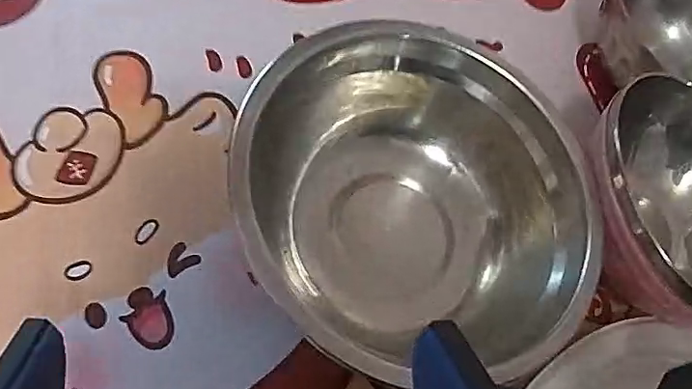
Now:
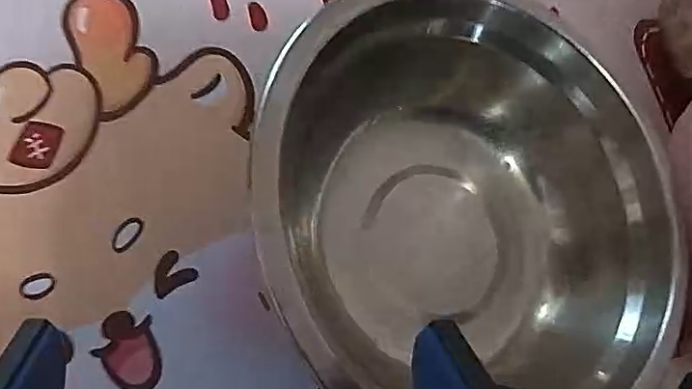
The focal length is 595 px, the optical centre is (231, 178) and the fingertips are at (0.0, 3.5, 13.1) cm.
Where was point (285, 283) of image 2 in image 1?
[266, 266]
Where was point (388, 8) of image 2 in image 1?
[334, 51]
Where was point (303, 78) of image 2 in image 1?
[264, 110]
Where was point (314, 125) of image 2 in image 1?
[282, 145]
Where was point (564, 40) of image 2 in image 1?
[485, 65]
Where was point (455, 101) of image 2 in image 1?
[401, 122]
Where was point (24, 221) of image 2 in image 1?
[68, 223]
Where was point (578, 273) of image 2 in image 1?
[512, 250]
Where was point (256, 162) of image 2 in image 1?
[233, 176]
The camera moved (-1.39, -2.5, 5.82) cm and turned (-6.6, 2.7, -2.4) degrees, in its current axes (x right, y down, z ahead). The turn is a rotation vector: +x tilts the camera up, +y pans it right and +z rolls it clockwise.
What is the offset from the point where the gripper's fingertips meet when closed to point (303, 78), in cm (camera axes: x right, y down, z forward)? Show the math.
Same point in image 1: (264, 110)
Lens distortion: small
Corrected for the turn = (264, 110) rotated by (6.6, -2.7, 2.4) degrees = (241, 40)
Disparity in x = 241 − 303 = -62 px
Pixels from centre = 241 − 231 = 10 px
Depth = (focal length × move right − pixels from centre × move ahead) / disparity = (595 × (-1.39) − 10 × 5.82) / (-62) = (-827.05 − 58.2) / (-62) = -885.25 / (-62) = 14.3 cm
Right of the camera = (x − centre x) × depth / focal length = (303 − 231) × 14.3 / 595 = 1.7 cm
Down from the camera = (y − centre y) × depth / focal length = (78 − 178) × 14.3 / 595 = -2.4 cm
Offset = (right, down, depth) − fingertips = (1.7, -2.4, 14.3) − (0.0, 3.5, 13.1) = (1.7, -5.9, 1.2) cm
If I closed now, would that point be between the fingertips? no
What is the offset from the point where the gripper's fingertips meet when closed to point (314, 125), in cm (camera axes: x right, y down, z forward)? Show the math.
Same point in image 1: (282, 145)
Lens distortion: small
Corrected for the turn = (282, 145) rotated by (6.6, -2.7, 2.4) degrees = (257, 77)
Disparity in x = 257 − 314 = -57 px
Pixels from centre = 257 − 231 = 26 px
Depth = (focal length × move right − pixels from centre × move ahead) / disparity = (595 × (-1.39) − 26 × 5.82) / (-57) = (-827.05 − 151.32) / (-57) = -978.37 / (-57) = 17.2 cm
Right of the camera = (x − centre x) × depth / focal length = (314 − 231) × 17.2 / 595 = 2.4 cm
Down from the camera = (y − centre y) × depth / focal length = (125 − 178) × 17.2 / 595 = -1.5 cm
Offset = (right, down, depth) − fingertips = (2.4, -1.5, 17.2) − (0.0, 3.5, 13.1) = (2.4, -5.0, 4.1) cm
If I closed now, would that point be between the fingertips? no
